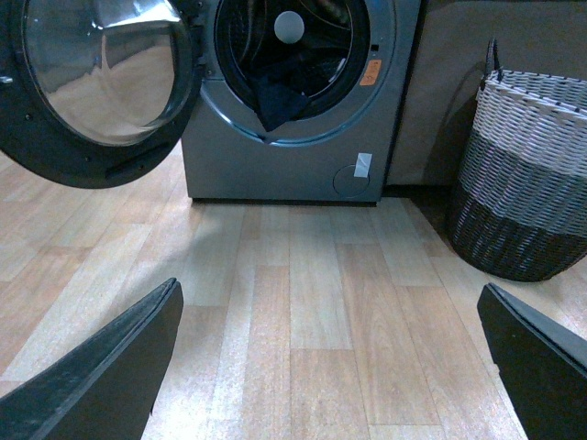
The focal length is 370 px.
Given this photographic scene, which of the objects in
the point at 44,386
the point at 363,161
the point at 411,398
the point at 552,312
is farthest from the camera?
the point at 363,161

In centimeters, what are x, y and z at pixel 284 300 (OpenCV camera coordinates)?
(-1.9, 17.4, 85.3)

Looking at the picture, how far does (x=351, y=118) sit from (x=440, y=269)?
1.556ft

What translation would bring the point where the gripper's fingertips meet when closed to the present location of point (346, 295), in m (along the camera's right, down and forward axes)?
(0.117, 0.149, 0.773)

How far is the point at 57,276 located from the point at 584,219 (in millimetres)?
1203

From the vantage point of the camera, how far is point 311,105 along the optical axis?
996mm

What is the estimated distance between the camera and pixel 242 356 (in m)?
0.719

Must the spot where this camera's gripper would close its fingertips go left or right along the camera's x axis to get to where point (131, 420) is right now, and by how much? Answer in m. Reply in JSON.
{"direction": "left", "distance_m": 0.046}

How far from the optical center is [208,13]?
85.2cm

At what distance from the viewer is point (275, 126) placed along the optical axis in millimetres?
1011

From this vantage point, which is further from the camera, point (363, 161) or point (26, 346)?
point (363, 161)

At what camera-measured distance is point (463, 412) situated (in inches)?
25.01

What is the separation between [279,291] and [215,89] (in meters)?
0.548

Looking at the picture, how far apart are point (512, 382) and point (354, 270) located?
0.871 metres

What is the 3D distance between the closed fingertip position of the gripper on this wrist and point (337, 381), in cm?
64.4

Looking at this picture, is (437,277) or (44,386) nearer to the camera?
(44,386)

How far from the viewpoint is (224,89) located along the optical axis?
3.152ft

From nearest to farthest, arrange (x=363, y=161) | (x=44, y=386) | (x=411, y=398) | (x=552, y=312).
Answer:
(x=44, y=386) → (x=411, y=398) → (x=552, y=312) → (x=363, y=161)

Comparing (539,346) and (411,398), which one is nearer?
(539,346)

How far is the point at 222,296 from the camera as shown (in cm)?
84.8

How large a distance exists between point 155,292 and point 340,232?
100.3 centimetres

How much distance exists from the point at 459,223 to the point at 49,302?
40.60 inches

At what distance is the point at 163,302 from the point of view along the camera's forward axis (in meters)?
0.090

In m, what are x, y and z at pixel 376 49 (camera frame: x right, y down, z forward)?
(0.209, -0.439, 0.910)

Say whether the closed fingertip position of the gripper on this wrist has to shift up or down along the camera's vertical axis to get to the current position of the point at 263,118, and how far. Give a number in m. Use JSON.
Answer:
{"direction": "up", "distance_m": 0.310}

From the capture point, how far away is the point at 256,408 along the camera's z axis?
0.629 meters

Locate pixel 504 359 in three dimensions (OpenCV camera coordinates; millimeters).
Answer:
(53, 33, 90)
